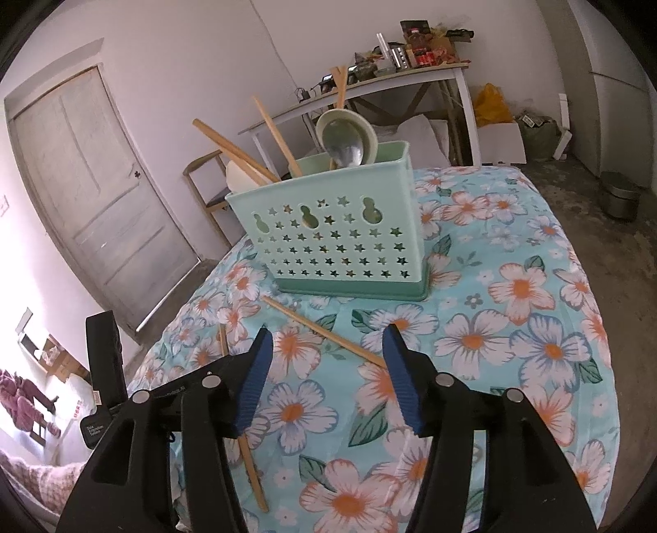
Q: How far apart, point to point, are point 318,405 and point 334,365, in centimetres?
A: Point 334,365 lies at a distance from point 318,405 of about 3.8 cm.
Q: camera to point 424,453 longer than camera to point 152,306?
A: No
Q: Depth of point 162,217 from the viewer, in centimetres?
A: The camera is separated from point 162,217 by 155.5 cm.
Q: Does point 334,365 or point 395,424 sit farther from the camera?
A: Of the pair point 334,365 and point 395,424, the one farther out is point 334,365.
